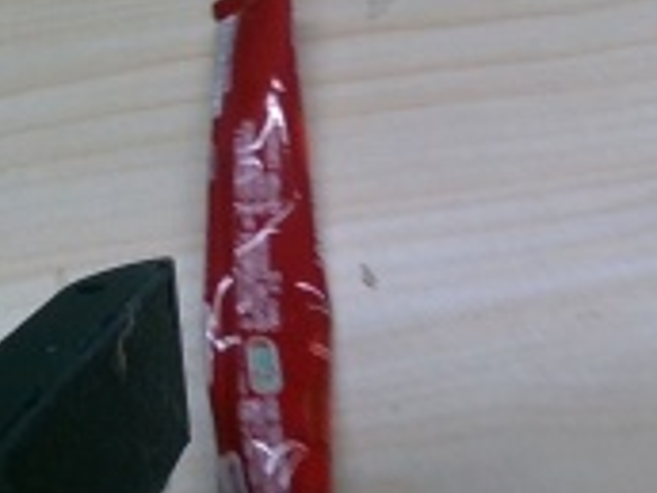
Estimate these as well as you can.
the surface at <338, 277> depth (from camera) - 17.1 centimeters
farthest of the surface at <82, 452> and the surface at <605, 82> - The surface at <605, 82>
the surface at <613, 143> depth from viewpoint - 18.4 centimeters
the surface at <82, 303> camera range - 9.0 centimeters
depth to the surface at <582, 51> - 19.9 centimeters
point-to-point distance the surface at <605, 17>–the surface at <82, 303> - 16.2 centimeters
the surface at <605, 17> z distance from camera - 20.4 centimeters
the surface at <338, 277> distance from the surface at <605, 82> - 8.2 centimeters
